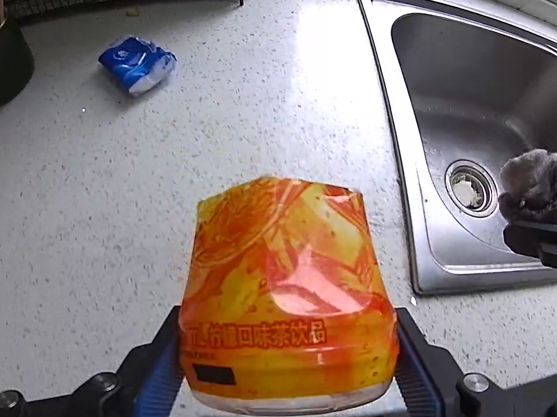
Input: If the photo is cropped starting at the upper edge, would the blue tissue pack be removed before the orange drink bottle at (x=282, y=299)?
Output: yes
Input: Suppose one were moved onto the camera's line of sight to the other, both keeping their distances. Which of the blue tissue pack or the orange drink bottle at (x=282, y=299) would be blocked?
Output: the blue tissue pack
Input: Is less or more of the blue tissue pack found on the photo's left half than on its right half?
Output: more
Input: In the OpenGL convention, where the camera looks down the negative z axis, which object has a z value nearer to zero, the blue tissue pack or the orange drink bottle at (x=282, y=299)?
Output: the orange drink bottle
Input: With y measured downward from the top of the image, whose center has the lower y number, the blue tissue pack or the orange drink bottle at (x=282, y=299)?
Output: the blue tissue pack
